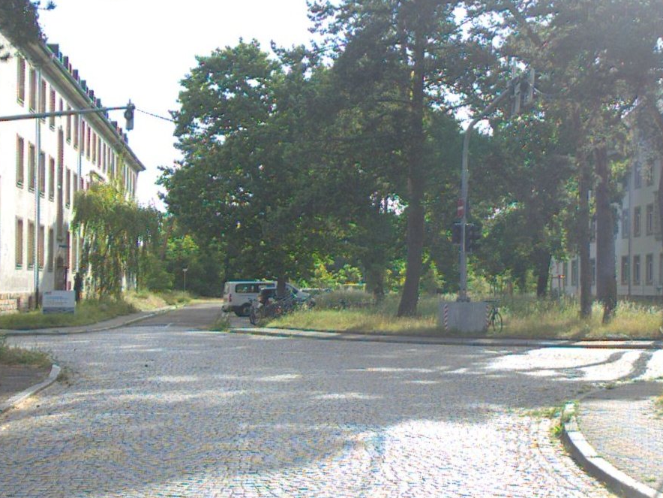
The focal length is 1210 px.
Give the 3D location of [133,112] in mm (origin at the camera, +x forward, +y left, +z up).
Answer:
(40246, 6555, 4293)

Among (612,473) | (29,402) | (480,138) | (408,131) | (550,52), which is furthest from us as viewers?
(408,131)

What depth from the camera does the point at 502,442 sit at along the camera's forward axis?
1282 cm

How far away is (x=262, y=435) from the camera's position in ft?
41.2

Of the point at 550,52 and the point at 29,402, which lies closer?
the point at 29,402

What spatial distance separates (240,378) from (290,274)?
38.6m

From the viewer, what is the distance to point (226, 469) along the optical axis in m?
10.3

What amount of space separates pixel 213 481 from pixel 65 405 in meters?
7.03

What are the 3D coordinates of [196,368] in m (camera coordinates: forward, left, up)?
(22.83, 2.54, -2.14)

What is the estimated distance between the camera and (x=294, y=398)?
16844 millimetres

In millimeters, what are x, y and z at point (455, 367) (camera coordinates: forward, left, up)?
(24452, -2511, -2289)

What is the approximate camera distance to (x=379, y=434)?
13.0 meters

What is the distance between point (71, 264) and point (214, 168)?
17621 mm

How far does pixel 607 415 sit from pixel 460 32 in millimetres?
35555

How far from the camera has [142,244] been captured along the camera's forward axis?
233 feet

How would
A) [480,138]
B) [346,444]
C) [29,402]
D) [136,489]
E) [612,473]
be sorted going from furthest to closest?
[480,138] → [29,402] → [346,444] → [612,473] → [136,489]

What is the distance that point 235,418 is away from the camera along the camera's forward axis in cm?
1435

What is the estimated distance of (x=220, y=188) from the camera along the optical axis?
61.2 metres

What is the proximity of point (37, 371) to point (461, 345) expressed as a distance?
1451 centimetres

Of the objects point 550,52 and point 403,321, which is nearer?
point 550,52

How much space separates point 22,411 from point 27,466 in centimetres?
556

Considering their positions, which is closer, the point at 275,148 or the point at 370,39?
the point at 370,39

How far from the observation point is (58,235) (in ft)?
214
